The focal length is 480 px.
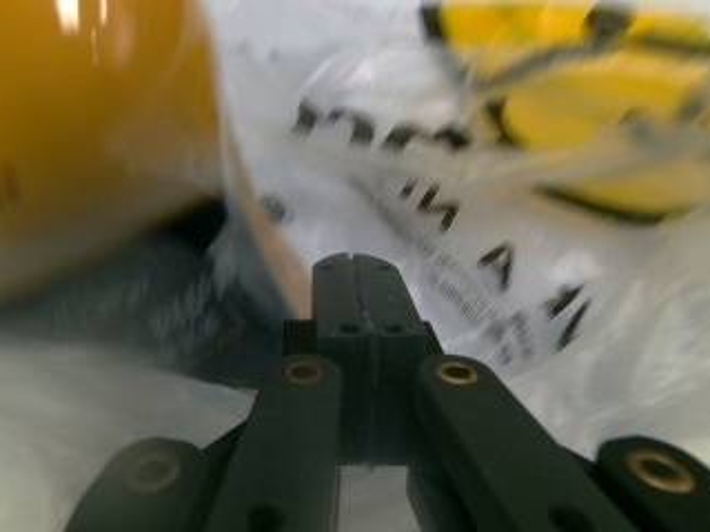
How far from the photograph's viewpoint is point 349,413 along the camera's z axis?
8.7 cm

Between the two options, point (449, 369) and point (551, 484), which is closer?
point (551, 484)

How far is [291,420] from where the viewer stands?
0.216 ft

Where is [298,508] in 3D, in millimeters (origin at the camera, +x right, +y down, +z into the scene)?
(-6, 25, 50)

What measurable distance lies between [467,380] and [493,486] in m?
0.02

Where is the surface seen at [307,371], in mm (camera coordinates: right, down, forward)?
(-8, 17, 79)

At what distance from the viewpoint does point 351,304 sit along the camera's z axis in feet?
0.32

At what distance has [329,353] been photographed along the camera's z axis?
0.09 meters

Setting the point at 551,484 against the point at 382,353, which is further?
the point at 382,353

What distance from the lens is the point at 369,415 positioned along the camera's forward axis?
3.42 inches

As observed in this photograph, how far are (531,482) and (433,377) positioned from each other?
24mm

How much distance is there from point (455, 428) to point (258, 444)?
0.03 m

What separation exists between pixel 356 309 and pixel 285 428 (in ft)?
0.12

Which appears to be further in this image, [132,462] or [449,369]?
[449,369]

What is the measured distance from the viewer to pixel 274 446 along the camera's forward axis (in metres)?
0.06

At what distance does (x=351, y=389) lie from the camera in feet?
0.29

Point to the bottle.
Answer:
(5, 145)

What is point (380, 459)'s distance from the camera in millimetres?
86
